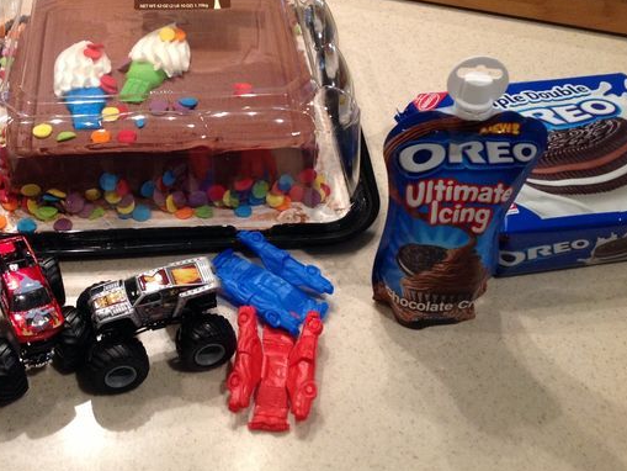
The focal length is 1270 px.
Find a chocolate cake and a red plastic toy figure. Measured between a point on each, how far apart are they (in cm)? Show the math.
Chocolate cake: pixel (176, 116), depth ≈ 77.6 cm
Red plastic toy figure: pixel (274, 371), depth ≈ 70.7 cm
Gap across the image ≈ 15.7 cm
Depth gap = 77.6 − 70.7 = 6.9 cm
Distance = √(gap across the image² + depth gap²) = √(15.7² + 6.9²) = 17.1 cm
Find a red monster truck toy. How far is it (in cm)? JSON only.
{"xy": [20, 315], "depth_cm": 67.3}
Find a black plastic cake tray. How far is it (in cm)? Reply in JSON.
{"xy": [159, 237], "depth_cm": 77.3}
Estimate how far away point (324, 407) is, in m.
0.706
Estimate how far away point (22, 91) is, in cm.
78.5
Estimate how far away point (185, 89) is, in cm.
79.1
